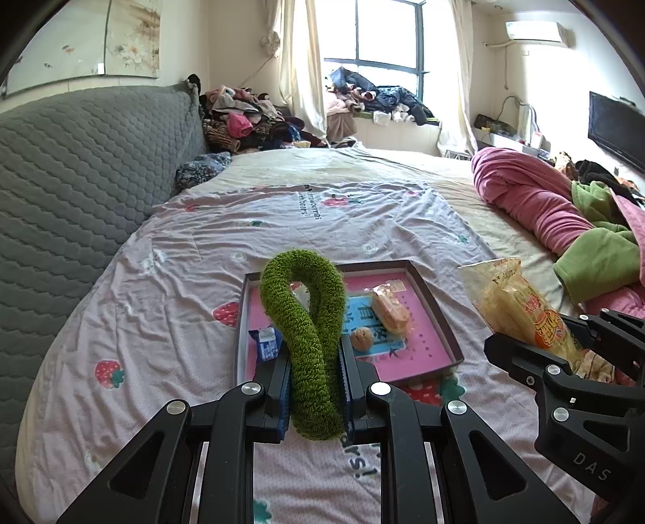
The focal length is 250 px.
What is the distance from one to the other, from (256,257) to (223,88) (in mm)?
1794

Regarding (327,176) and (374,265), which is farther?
(327,176)

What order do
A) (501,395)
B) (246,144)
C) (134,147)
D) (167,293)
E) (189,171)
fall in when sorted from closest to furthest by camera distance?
(501,395)
(167,293)
(134,147)
(189,171)
(246,144)

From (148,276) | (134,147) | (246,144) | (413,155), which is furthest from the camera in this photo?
(246,144)

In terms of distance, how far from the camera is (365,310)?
1.319 feet

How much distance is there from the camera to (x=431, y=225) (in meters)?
0.607

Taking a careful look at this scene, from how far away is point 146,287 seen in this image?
0.436m

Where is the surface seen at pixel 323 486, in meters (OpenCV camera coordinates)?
(0.005, 0.225, 0.197)

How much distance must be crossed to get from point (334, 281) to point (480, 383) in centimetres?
30.9

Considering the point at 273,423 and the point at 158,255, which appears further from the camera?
the point at 158,255

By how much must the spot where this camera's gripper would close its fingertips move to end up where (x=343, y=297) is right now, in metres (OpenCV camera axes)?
(0.013, -0.024, -0.002)

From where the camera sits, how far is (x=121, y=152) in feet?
1.972

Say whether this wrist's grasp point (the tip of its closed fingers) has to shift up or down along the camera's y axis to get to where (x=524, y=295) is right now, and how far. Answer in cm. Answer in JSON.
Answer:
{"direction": "up", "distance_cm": 2.4}

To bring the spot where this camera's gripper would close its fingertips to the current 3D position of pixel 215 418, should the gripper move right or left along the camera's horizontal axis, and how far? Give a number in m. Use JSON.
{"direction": "left", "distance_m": 0.031}

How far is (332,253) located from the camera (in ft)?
1.674

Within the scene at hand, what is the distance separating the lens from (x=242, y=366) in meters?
0.314

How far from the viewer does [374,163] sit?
1.151m

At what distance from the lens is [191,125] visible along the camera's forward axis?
1.120 metres

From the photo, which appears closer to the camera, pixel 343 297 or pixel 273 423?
pixel 273 423

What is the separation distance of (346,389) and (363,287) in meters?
0.367

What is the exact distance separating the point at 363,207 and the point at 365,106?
2.333 metres

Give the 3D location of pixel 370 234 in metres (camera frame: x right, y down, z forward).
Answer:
(0.119, -0.096, 0.562)

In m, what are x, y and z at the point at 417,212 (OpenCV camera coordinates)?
(0.283, -0.183, 0.660)

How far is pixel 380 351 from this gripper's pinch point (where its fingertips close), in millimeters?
240

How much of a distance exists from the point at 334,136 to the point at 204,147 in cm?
143.9

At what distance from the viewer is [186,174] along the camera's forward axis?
0.992 meters

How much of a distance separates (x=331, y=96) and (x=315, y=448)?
9.225ft
